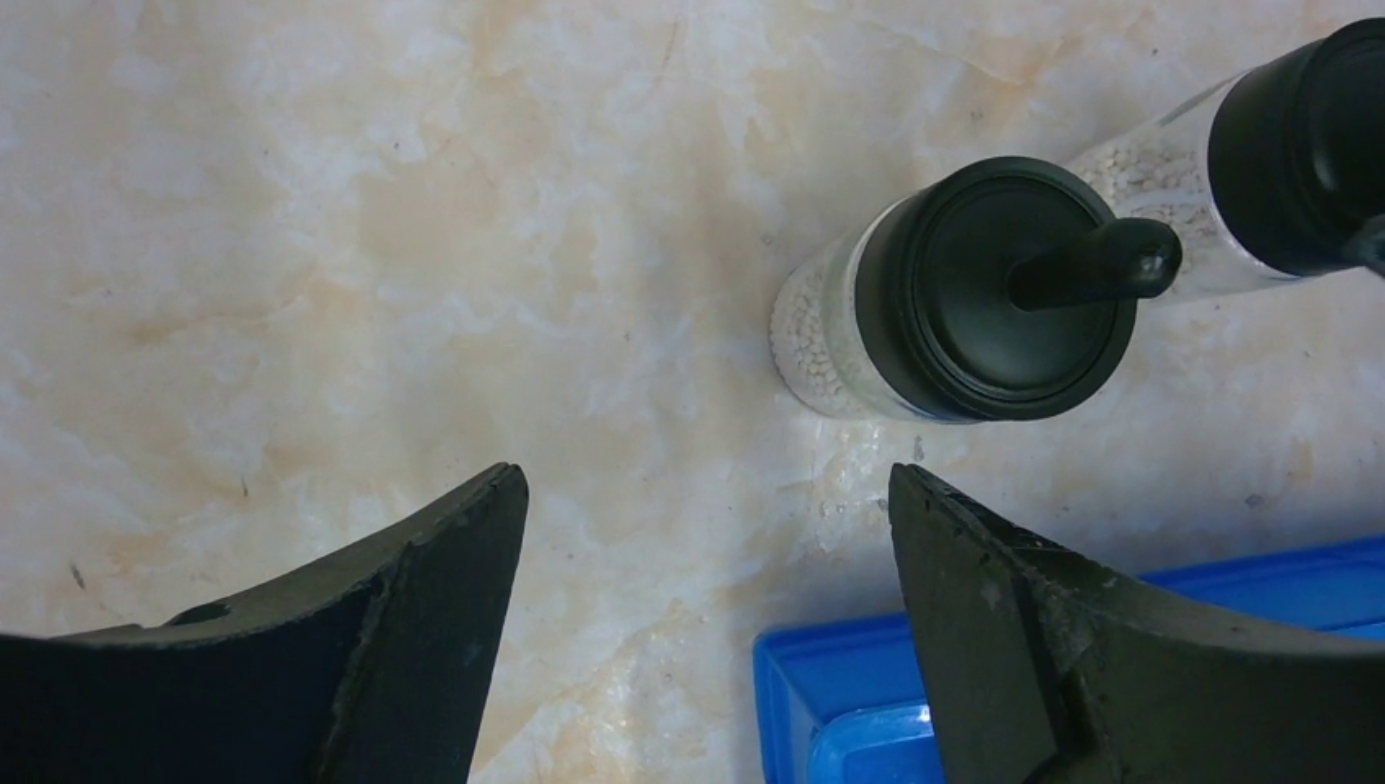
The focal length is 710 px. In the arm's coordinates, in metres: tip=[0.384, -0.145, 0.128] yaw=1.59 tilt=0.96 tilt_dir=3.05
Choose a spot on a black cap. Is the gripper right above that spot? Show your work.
Black cap: at (1295, 146)
Where the gripper would land: (655, 469)
Gap right in the picture ≈ 0.150 m
Gap up in the picture ≈ 0.083 m
Picture right, in the arm's axes = (cos(yaw), sin(yaw)) = (cos(1.59), sin(1.59)) = (-0.019, 1.000)
Picture up, in the arm's axes = (-sin(yaw), cos(yaw)) = (-1.000, -0.019)
Move = gap right · picture right + gap up · picture up = 0.150 · (-0.019, 1.000) + 0.083 · (-1.000, -0.019) = (-0.086, 0.148) m
Target = tip + move = (0.384, -0.145) + (-0.086, 0.148) = (0.298, 0.003) m
Distance to move = √((-0.086)² + 0.148²) = 0.171 m
Lined up (within 0.02 m)? 0.171 ≥ 0.02, so no
